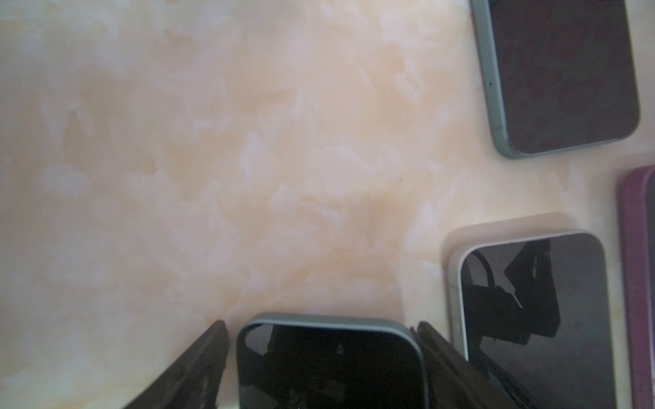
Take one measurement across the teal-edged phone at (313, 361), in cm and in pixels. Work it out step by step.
Actual span ~ 7.0 cm
Edges: (237, 361), (424, 361)
Apparent span = 424 - 237 = 187 px
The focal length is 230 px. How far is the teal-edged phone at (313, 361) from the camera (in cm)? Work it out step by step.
Distance = focal length * actual span / apparent span = 230 * 7.0 / 187 = 8.6 cm
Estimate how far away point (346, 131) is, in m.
0.099
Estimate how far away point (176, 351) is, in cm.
9.3
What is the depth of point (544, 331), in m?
0.098
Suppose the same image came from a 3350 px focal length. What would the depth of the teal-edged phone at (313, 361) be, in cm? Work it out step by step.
Distance = focal length * actual span / apparent span = 3350 * 7.0 / 187 = 125.4 cm
